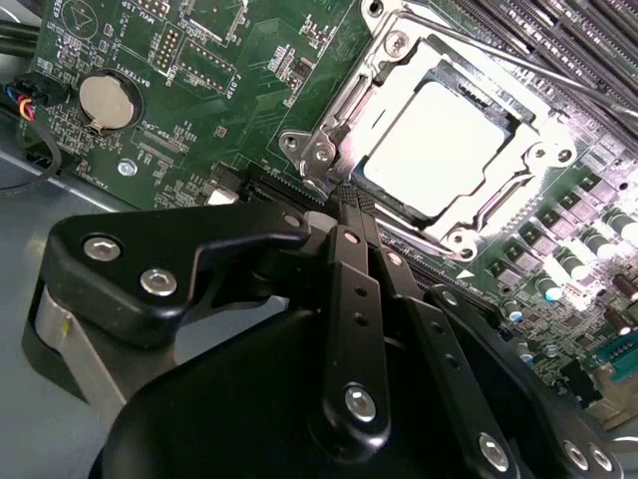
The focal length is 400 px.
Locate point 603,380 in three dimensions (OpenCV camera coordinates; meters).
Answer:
(0.154, 0.077, 0.210)

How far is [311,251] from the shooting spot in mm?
111

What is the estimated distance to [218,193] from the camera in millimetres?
151

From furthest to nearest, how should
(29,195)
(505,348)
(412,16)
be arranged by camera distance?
1. (29,195)
2. (412,16)
3. (505,348)

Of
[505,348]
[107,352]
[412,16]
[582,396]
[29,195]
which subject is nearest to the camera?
[107,352]

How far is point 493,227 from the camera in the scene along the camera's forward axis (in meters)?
0.172

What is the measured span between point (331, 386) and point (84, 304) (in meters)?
0.045

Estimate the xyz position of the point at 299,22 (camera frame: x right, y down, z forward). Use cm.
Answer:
(-0.6, -7.4, 13.6)

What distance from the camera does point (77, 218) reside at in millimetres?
76

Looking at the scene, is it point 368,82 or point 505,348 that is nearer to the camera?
point 505,348

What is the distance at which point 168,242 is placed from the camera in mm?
82

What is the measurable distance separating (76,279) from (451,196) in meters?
0.135

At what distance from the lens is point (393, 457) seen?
0.064m

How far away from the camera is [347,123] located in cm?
14.7

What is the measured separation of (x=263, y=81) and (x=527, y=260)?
0.445 feet

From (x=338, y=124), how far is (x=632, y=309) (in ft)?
0.568

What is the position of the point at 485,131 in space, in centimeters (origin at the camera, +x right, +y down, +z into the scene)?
(6.2, -3.9, 14.5)

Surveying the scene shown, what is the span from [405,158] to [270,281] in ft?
0.250

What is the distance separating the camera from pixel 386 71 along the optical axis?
0.453 feet

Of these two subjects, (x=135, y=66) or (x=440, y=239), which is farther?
(x=440, y=239)

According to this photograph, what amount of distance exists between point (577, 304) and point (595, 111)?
0.321 feet

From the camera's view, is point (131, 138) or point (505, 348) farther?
point (131, 138)

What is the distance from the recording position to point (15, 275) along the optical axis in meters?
0.205
